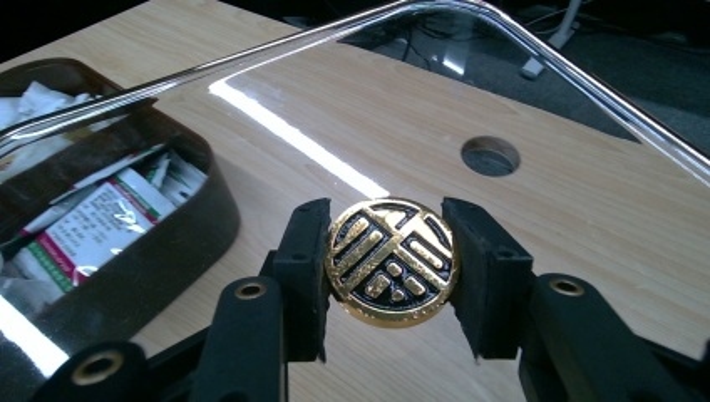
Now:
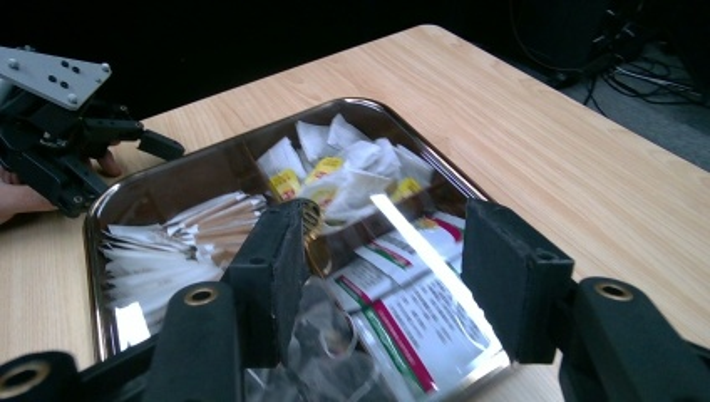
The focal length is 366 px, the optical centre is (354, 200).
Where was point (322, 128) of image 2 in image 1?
[14, 99]
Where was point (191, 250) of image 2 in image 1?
out of view
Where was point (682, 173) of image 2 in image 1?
[382, 67]
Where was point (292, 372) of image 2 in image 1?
out of view
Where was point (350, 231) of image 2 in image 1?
[26, 181]
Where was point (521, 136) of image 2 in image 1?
[252, 69]
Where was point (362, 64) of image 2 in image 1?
[102, 39]
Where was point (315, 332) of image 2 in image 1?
out of view
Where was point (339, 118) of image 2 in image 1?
[33, 84]
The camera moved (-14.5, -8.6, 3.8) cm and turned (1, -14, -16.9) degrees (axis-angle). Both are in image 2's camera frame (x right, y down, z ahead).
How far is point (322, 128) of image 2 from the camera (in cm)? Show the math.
In image 1: (14, 99)
Lens distortion: small
With the camera's turn undone = (14, 99) rotated by (-1, 14, 16.9) degrees = (186, 53)
Parallax in x = 186 - 322 = -136 px
Pixels from centre = 186 - 354 = -168 px
Depth = (focal length × move right - pixels from centre × move ahead) / parallax = (366 × (-14.5) - (-168) × 3.8) / (-136) = (-5307 - (-638.4)) / (-136) = -4668.6 / (-136) = 34.3 cm
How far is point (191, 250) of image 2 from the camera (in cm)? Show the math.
In image 1: out of view, so can't triangulate
Depth ≈ 24.7 cm
